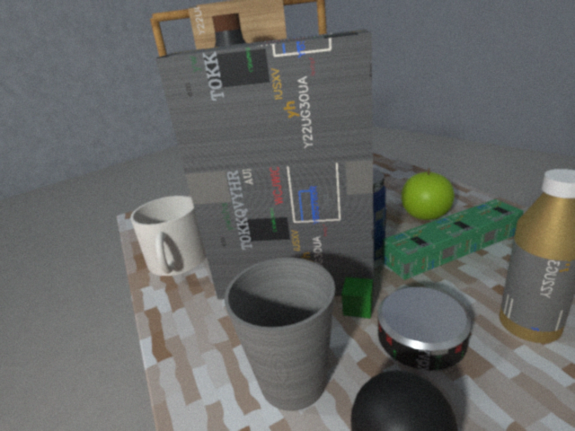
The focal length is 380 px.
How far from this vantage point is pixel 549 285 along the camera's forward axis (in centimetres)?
33.0

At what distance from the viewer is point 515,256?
0.347m

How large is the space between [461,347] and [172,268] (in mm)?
353

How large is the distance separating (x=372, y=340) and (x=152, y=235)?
30.7 centimetres

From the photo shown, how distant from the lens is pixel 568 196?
0.990ft

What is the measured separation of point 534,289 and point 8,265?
238.2 centimetres

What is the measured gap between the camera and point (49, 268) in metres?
1.917

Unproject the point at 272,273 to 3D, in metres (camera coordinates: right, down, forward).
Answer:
(-0.014, 0.053, 0.345)

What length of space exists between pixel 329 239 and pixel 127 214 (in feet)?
1.560

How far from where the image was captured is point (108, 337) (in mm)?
1430

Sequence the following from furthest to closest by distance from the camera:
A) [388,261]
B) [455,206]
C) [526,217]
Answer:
[455,206]
[388,261]
[526,217]

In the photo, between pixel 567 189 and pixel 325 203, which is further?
pixel 325 203

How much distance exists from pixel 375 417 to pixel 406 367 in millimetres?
119

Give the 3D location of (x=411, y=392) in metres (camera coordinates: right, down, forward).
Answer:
(0.083, 0.118, 0.250)

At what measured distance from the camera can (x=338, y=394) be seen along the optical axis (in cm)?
33.6

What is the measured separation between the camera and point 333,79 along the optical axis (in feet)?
1.099

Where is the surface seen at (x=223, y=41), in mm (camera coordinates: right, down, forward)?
(-71, -193, 419)

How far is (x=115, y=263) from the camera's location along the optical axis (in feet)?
6.205

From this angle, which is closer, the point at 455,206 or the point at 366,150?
the point at 366,150

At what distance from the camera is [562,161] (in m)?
2.365

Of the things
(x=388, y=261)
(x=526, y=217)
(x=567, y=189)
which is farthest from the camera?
(x=388, y=261)

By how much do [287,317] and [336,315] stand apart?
8.3 cm
